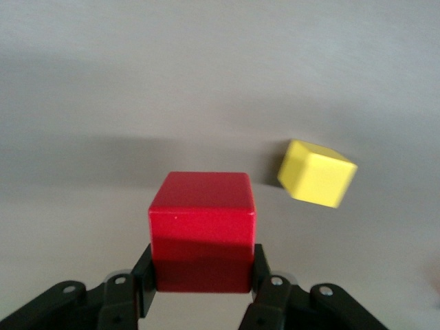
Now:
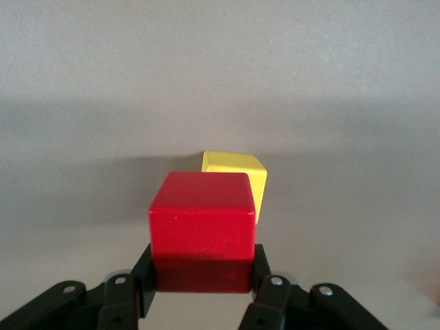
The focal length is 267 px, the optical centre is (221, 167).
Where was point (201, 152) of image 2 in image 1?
[289, 138]
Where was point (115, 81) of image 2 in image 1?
[233, 65]
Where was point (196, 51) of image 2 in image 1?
[308, 50]
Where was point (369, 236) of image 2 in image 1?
[404, 231]
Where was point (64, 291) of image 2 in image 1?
on the gripper
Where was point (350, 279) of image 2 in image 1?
[378, 264]
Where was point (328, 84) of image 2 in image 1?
[406, 97]
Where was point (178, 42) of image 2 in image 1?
[295, 41]
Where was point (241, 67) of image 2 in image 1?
[341, 70]
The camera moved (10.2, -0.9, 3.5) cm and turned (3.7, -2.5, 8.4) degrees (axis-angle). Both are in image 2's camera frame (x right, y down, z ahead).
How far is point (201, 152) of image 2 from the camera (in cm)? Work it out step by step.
In image 1: (289, 138)
Lens distortion: small
Without the rotation = (289, 138) rotated by (-3.7, 2.5, -8.4) degrees = (297, 145)
Parallax in x = 297 - 201 = 96 px
Pixels from centre = 297 - 221 = 76 px
Depth = (focal length * move right - pixels from centre * move ahead) / parallax = (267 * 10.2 - 76 * 3.5) / 96 = (2723.4 - 266) / 96 = 2457.4 / 96 = 25.6 cm
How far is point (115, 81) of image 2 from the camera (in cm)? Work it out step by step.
In image 1: (233, 65)
Lens distortion: small
Without the rotation = (233, 65) rotated by (-3.7, 2.5, -8.4) degrees = (231, 83)
Parallax in x = 231 - 115 = 116 px
Pixels from centre = 231 - 221 = 10 px
Depth = (focal length * move right - pixels from centre * move ahead) / parallax = (267 * 10.2 - 10 * 3.5) / 116 = (2723.4 - 35) / 116 = 2688.4 / 116 = 23.2 cm
